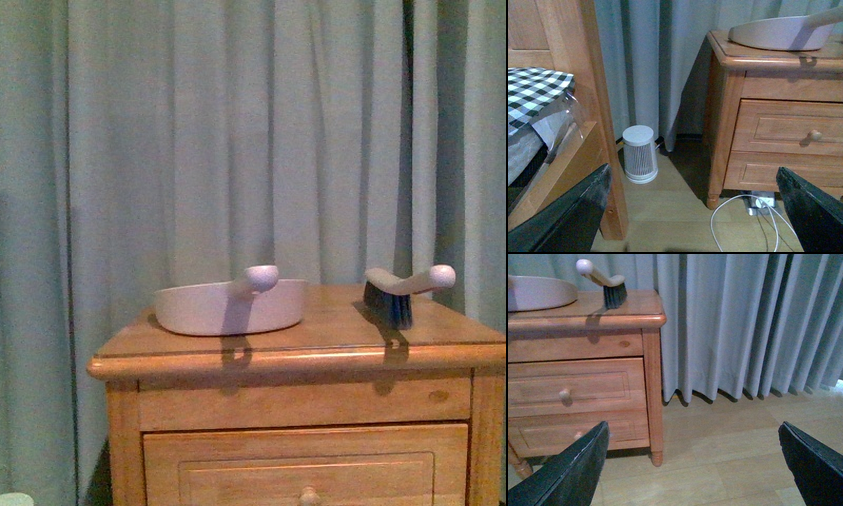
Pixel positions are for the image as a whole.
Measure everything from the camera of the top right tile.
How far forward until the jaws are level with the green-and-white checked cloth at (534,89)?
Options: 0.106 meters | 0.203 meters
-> 0.203 meters
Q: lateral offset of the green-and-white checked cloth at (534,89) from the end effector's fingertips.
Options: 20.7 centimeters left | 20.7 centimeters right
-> 20.7 centimeters left
